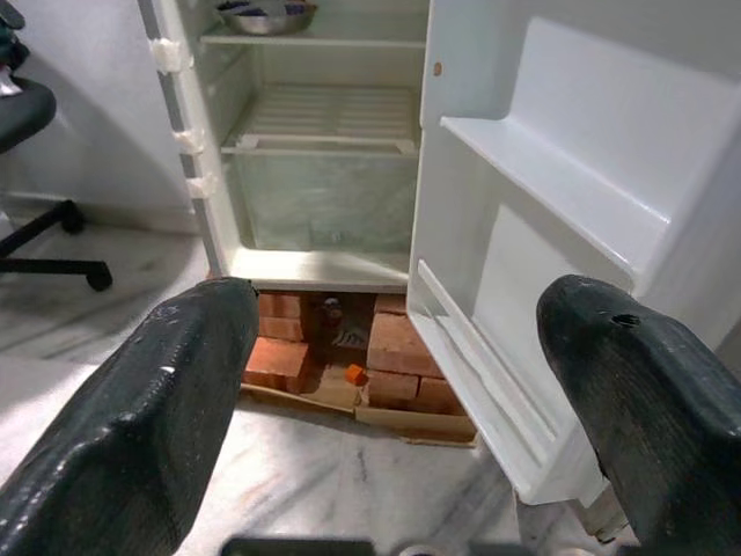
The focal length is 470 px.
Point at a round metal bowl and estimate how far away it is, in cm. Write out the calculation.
Location: (266, 26)
Edges: (227, 24), (312, 18)
Size in the image = √((312 - 227)² + (24 - 18)²) = 85 px
Actual size ≈ 12.5 cm
Distance = focal length · actual size / size in the image = 470 · 12.5 / 85 = 69.1 cm
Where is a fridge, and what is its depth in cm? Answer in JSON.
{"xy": [454, 155], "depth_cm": 55.1}
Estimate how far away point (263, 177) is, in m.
0.833
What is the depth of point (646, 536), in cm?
7.0
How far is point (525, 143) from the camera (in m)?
0.493
